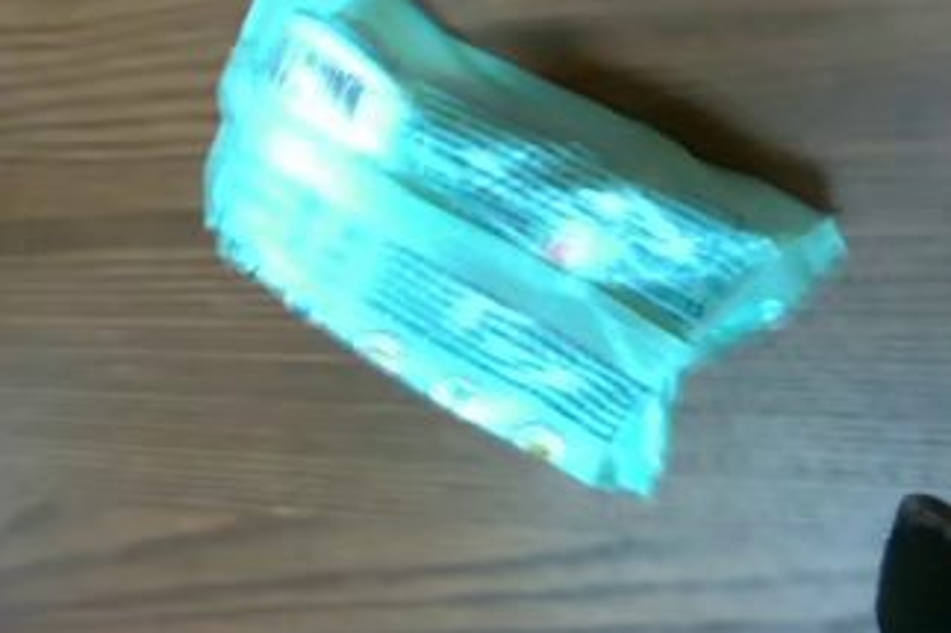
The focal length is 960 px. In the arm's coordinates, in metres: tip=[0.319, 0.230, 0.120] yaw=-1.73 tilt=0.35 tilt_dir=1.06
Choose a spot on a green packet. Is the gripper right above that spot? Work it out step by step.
Green packet: at (478, 225)
Where the gripper would land: (573, 246)
Gap right in the image ≈ -0.018 m
Gap up in the image ≈ 0.002 m
Image right, in the arm's axes = (cos(yaw), sin(yaw)) = (cos(-1.73), sin(-1.73)) = (-0.159, -0.987)
Image up, in the arm's axes = (-sin(yaw), cos(yaw)) = (0.987, -0.159)
Move = gap right · image right + gap up · image up = -0.018 · (-0.159, -0.987) + 0.002 · (0.987, -0.159) = (0.005, 0.017) m
Target = tip + move = (0.319, 0.230) + (0.005, 0.017) = (0.324, 0.247) m
Distance to move = √(0.005² + 0.017²) = 0.018 m
Lined up (within 0.02 m)? 0.018 < 0.02, so yes
